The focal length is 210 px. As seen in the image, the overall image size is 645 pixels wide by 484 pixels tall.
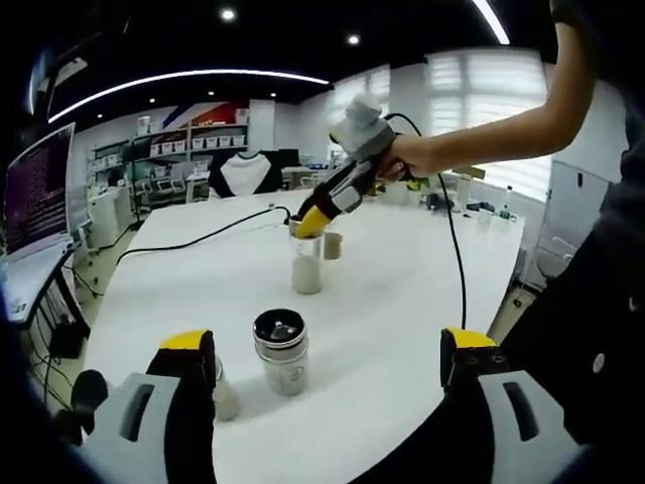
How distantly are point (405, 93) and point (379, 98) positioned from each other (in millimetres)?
527

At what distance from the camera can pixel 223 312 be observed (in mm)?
277

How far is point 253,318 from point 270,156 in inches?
46.14

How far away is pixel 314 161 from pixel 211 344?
4.12 metres

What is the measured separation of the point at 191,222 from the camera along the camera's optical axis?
2.131 ft

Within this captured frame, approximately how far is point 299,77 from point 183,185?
300.2 cm

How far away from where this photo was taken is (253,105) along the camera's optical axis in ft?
13.43

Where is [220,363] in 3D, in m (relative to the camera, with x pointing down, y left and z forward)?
(0.099, 0.088, 0.133)

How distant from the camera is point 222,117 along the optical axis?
3838 mm

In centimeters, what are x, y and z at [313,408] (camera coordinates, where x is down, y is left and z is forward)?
(16.4, 1.5, 15.8)

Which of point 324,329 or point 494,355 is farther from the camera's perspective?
point 324,329

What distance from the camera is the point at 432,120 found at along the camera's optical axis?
7.178 ft

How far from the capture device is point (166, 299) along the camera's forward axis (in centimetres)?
27.4

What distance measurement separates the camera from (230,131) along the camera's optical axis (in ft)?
13.15

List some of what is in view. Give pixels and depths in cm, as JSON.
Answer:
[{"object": "white table", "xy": [383, 292], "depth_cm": 35.2}]

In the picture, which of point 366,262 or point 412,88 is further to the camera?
point 412,88

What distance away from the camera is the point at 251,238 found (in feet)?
1.79

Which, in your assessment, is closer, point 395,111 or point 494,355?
point 494,355
